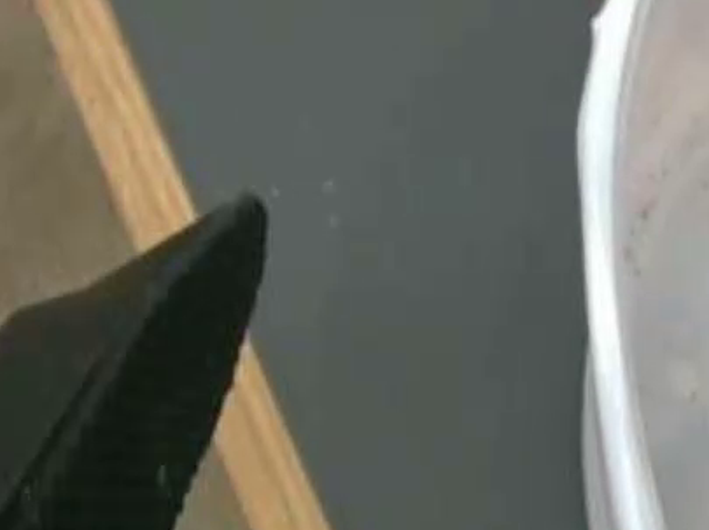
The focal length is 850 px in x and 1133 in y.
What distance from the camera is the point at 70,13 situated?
24.8cm

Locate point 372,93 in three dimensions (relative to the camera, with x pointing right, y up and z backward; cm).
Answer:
(0.6, 3.6, -24.0)

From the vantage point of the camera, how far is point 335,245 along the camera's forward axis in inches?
8.93

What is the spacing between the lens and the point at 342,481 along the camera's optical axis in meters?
0.21

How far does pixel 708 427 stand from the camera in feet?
0.70

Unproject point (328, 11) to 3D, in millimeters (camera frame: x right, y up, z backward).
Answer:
(-6, 54, -248)

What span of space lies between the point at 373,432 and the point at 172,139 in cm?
7.9

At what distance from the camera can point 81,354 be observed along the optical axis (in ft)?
0.30

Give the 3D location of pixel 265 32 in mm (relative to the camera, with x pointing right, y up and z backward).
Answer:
(-23, 49, -246)

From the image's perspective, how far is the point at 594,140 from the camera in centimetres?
13.2

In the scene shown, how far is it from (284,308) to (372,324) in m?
0.02

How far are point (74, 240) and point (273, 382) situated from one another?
3.043 ft

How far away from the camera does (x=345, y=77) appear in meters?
0.24

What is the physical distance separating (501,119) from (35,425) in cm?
17.4

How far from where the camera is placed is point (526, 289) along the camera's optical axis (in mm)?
223

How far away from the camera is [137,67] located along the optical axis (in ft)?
0.80
